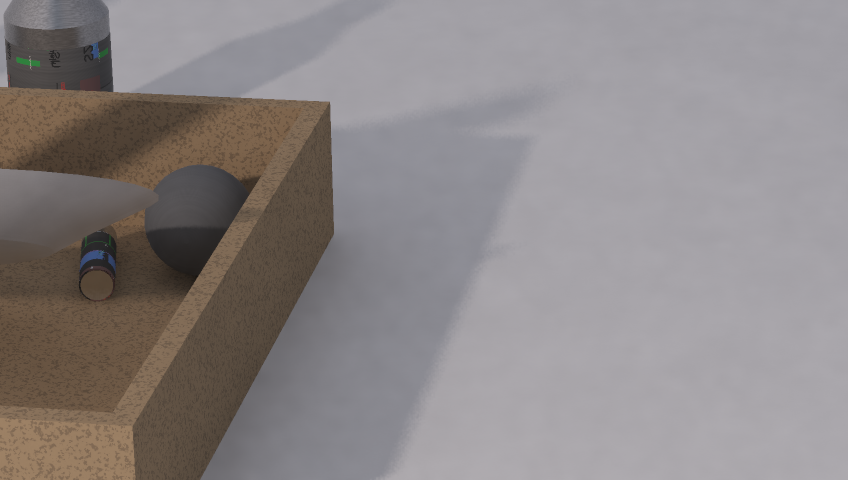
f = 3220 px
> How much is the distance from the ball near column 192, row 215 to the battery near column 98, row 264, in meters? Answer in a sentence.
Measured in 3D, the distance from the ball near column 192, row 215 to the battery near column 98, row 264 is 0.05 m.
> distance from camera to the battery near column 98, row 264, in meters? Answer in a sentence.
The z-distance from the camera to the battery near column 98, row 264 is 1.63 m.
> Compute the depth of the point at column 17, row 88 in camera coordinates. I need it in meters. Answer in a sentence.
In camera coordinates, the point at column 17, row 88 has a depth of 1.72 m.
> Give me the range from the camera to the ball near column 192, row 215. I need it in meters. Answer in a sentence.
The distance between the lens and the ball near column 192, row 215 is 1.63 m.
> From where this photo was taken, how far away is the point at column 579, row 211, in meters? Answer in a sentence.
The range from the camera to the point at column 579, row 211 is 1.74 m.
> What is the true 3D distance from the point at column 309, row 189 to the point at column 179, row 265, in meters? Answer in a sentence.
The estimated distance from the point at column 179, row 265 to the point at column 309, row 189 is 0.08 m.
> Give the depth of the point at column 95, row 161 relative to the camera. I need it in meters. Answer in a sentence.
The z-distance from the camera to the point at column 95, row 161 is 1.72 m.
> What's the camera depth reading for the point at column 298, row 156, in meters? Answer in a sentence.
Measured from the camera, the point at column 298, row 156 is 1.62 m away.
